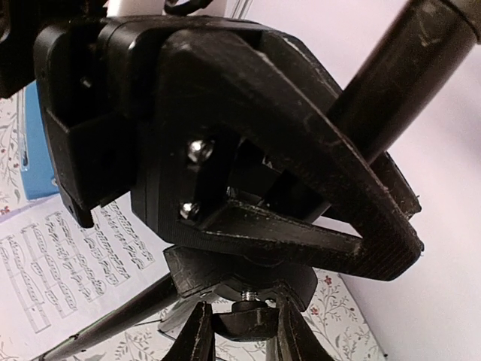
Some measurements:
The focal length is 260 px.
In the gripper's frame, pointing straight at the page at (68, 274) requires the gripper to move down.
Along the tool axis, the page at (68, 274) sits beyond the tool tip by 0.141 m.
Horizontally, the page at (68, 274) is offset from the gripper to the left.
